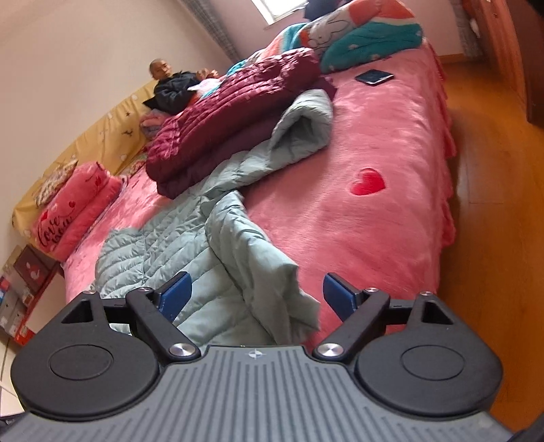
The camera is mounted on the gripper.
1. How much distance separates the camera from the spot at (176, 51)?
1.99 m
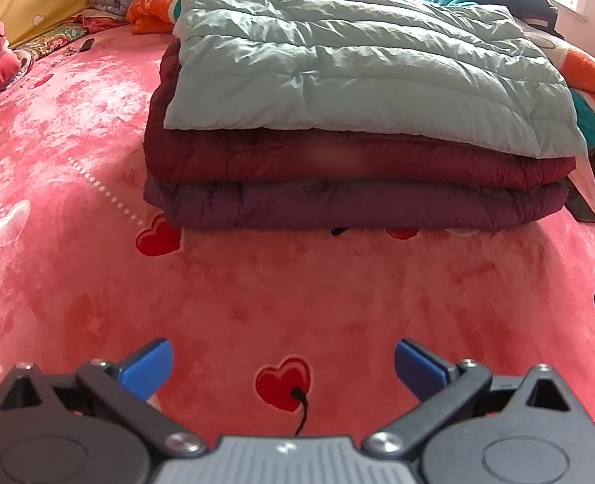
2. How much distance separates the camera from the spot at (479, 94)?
0.25 m
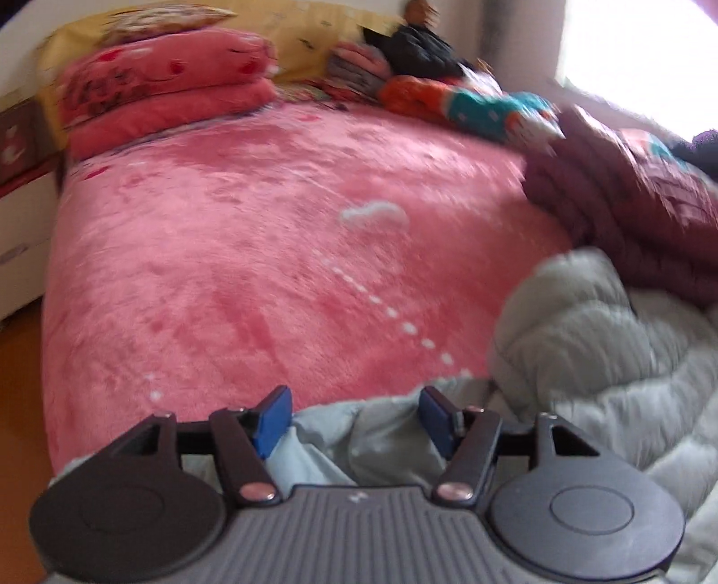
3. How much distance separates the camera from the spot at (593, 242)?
0.30 m
